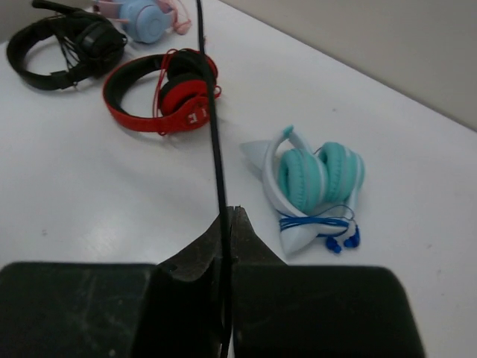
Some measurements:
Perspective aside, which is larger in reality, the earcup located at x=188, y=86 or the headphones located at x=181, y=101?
headphones
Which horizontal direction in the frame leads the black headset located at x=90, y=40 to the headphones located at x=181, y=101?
right
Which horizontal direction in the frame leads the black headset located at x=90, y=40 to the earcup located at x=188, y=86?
right
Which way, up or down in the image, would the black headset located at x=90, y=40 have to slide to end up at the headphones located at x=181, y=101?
down
